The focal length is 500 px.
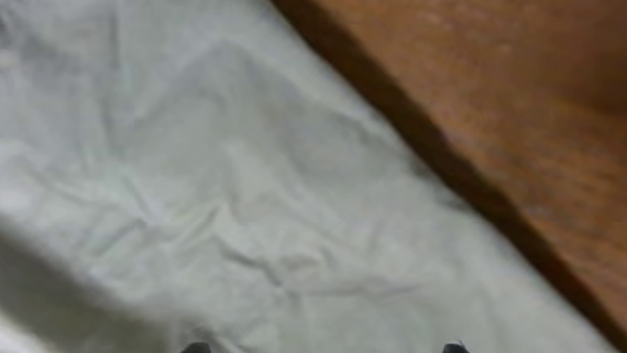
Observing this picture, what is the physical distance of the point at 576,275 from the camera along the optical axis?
158 mm

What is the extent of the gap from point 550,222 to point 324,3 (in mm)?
114

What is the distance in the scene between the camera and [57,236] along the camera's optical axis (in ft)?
0.81

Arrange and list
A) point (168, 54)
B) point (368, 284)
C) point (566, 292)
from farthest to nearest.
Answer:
point (168, 54)
point (368, 284)
point (566, 292)

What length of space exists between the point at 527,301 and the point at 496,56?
0.273ft

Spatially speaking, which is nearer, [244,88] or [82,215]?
[244,88]

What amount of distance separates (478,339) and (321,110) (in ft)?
0.33

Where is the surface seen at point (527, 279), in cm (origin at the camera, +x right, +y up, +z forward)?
(7.2, -3.5, 16.4)

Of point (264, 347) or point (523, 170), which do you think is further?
point (264, 347)

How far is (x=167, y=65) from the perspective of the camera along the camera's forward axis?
222 millimetres

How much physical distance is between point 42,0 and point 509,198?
0.24 m

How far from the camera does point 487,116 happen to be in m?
0.17

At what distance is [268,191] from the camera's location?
0.20 metres

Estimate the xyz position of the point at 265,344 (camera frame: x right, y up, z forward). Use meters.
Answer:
(-0.019, -0.069, 0.201)

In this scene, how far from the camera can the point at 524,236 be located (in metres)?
0.17

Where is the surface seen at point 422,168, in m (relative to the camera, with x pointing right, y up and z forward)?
(0.039, 0.003, 0.178)

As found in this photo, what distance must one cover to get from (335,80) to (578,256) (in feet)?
0.34

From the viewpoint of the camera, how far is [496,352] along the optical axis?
0.17 metres

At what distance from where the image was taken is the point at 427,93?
178 millimetres

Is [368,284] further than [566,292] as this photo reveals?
Yes

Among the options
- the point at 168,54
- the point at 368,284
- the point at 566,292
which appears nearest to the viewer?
the point at 566,292

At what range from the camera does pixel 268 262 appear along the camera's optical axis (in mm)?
201

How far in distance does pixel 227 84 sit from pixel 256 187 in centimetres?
4.5
